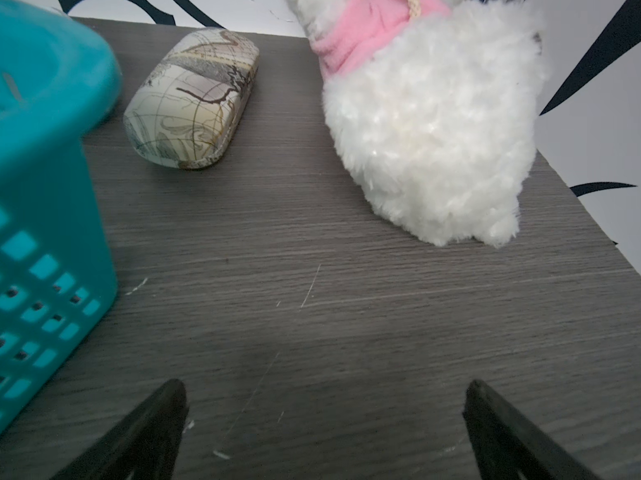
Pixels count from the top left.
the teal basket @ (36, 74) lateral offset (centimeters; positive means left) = 9
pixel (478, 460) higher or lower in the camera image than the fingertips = lower
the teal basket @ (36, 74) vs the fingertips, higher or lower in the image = higher
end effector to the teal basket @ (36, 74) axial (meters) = 0.03
